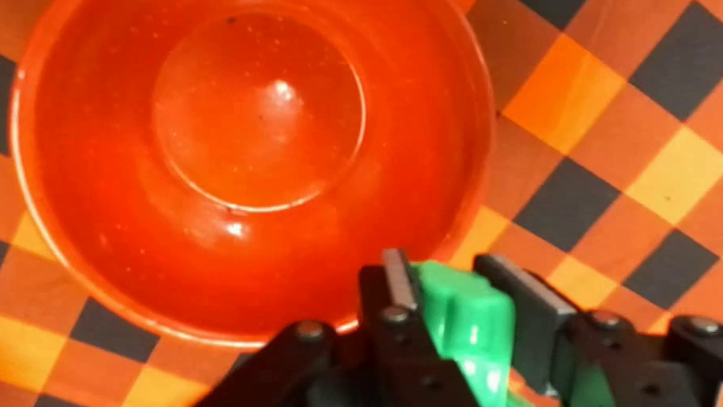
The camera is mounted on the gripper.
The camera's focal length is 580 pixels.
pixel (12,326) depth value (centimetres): 27
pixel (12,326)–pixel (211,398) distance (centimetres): 23
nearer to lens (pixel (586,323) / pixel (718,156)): pixel (586,323)
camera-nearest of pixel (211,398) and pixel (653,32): pixel (211,398)
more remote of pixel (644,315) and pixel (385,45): pixel (644,315)
